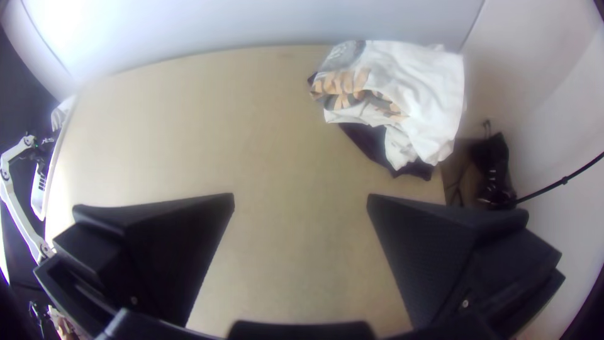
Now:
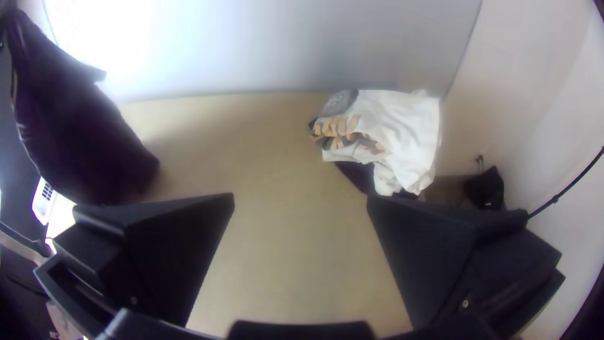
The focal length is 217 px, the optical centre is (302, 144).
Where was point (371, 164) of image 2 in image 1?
[382, 127]
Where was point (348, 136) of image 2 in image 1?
[356, 94]
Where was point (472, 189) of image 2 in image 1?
[477, 155]
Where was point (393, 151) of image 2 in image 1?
[410, 114]
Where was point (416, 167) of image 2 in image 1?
[437, 135]
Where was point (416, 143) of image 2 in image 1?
[438, 106]
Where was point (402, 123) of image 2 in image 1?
[421, 80]
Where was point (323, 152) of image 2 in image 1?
[325, 112]
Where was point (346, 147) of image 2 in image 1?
[353, 106]
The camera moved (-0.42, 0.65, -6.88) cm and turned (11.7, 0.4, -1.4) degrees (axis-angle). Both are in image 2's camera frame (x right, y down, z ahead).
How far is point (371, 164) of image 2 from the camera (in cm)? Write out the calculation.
Match in image 1: (382, 127)
Lens distortion: small
Without the rotation = (382, 127) rotated by (-11.7, -0.4, 1.4) degrees = (381, 173)
Disparity in x = 381 − 371 = 10 px
Pixels from centre = 381 − 302 = 79 px
Depth = (focal length × move right − pixels from centre × move ahead) / disparity = (217 × (-0.42) − 79 × (-6.88)) / 10 = (-91.14 − (-543.52)) / 10 = 452.38 / 10 = 45.2 cm
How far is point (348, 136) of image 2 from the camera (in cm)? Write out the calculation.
Match in image 1: (356, 94)
Lens distortion: small
Without the rotation = (356, 94) rotated by (-11.7, -0.4, 1.4) degrees = (354, 140)
Disparity in x = 354 − 348 = 6 px, too small to triangulate
Estimated depth ≈ 40.2 cm
